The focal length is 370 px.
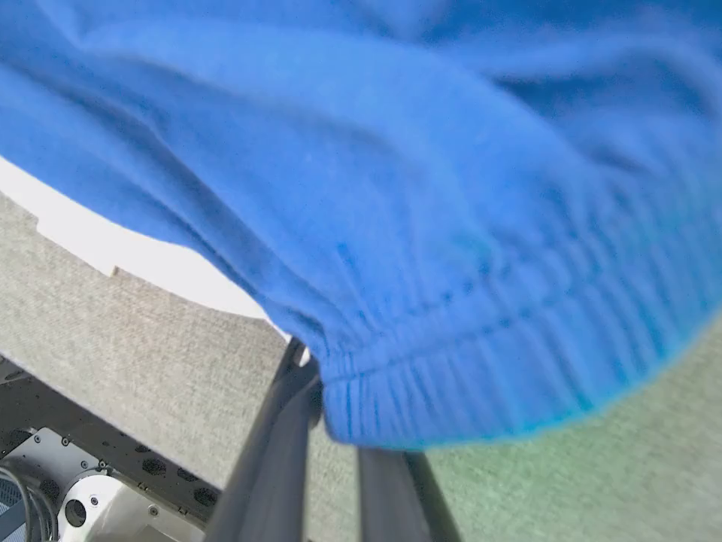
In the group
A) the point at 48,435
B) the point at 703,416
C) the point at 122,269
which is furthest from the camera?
the point at 48,435

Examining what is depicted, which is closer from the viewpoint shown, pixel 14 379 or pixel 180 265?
pixel 180 265

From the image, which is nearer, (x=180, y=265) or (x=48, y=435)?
(x=180, y=265)

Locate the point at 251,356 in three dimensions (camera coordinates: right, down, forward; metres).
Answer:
(-0.031, 0.024, 0.103)

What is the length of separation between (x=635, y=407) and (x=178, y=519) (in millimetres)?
326

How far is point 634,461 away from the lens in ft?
0.283

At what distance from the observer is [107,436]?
12.51 inches

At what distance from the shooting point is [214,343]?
0.104 m

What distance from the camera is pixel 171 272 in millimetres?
96

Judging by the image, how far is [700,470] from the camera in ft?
0.278

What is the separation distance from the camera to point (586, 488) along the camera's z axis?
0.292 feet

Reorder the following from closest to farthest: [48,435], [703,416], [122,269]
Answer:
[703,416], [122,269], [48,435]

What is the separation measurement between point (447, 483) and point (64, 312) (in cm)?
12.4

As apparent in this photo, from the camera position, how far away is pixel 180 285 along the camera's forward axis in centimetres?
9.7

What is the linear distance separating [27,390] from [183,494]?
0.187 meters

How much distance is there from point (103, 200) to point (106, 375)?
60mm

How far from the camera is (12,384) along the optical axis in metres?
0.318

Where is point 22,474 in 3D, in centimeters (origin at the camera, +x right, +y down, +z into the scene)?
(-29.5, 17.9, 29.2)

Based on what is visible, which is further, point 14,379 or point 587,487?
point 14,379

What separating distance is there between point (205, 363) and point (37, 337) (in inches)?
2.58

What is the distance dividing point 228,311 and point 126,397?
0.178 feet

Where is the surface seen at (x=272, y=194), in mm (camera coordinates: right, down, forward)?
(-21, -18, 85)

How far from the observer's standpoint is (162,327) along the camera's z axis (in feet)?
0.346
